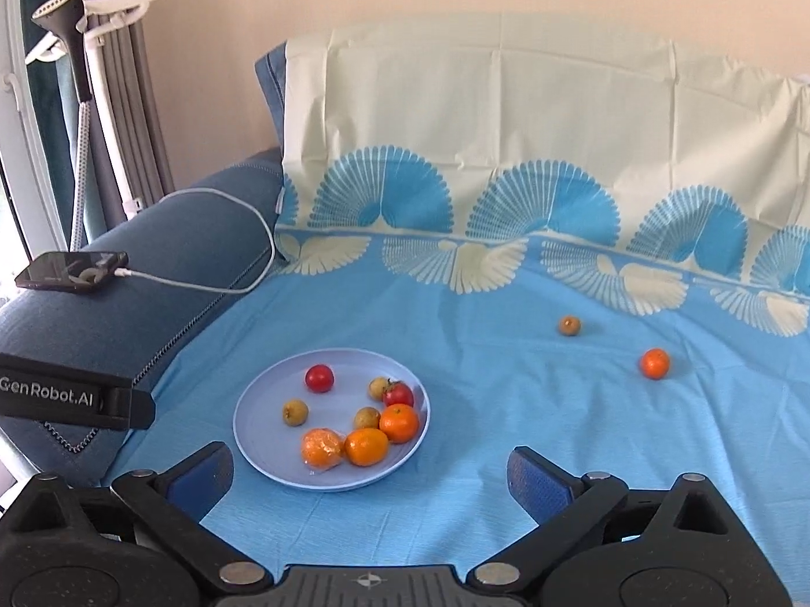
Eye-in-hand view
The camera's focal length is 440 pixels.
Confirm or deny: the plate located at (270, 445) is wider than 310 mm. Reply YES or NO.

NO

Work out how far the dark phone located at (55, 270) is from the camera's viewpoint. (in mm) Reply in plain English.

Somewhere near 417 mm.

